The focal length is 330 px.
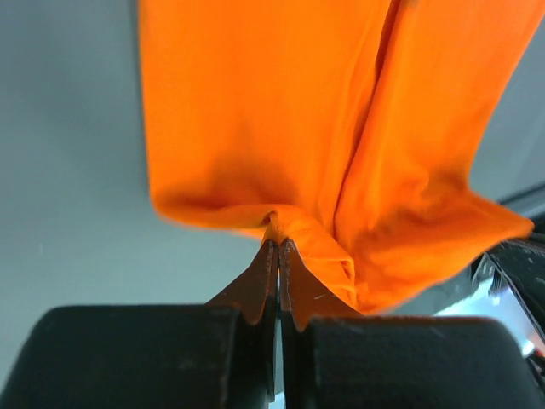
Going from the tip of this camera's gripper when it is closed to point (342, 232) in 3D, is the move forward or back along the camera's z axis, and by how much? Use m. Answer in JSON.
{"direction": "forward", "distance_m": 0.052}

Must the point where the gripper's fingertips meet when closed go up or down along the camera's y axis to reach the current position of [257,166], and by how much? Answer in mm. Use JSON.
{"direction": "up", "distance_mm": 38}

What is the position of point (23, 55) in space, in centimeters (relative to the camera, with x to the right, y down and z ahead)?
(-8.3, -4.9, 10.7)

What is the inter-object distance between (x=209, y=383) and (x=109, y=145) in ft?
0.420

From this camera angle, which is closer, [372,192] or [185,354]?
[185,354]

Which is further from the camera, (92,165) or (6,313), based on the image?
(6,313)

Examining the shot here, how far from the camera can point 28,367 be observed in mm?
31

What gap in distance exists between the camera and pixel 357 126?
0.178m

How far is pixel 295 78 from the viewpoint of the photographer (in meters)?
0.148

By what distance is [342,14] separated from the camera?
14.1 cm

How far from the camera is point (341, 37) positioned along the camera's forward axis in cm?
14.6

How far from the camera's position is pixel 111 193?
0.147 metres

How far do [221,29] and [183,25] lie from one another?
0.015 meters

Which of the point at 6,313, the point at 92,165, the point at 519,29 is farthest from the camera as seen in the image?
the point at 519,29

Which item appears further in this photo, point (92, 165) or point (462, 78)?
point (462, 78)

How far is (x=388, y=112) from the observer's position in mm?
177

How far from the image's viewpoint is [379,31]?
152 mm

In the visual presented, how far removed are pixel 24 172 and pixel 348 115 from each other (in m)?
0.145

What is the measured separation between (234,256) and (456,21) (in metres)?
0.174

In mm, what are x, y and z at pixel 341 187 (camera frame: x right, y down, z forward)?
(37, -10, 194)

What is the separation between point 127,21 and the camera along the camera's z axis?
0.373ft

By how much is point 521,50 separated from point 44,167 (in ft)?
0.858

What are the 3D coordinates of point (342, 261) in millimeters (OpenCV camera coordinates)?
(34, 29, 170)

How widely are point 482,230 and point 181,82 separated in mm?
187

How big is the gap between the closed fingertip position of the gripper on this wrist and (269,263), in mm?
39

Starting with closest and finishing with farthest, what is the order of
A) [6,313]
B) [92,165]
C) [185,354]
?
[185,354]
[92,165]
[6,313]

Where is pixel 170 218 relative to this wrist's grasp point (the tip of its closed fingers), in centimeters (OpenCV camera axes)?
(-5.2, -1.3, 1.1)
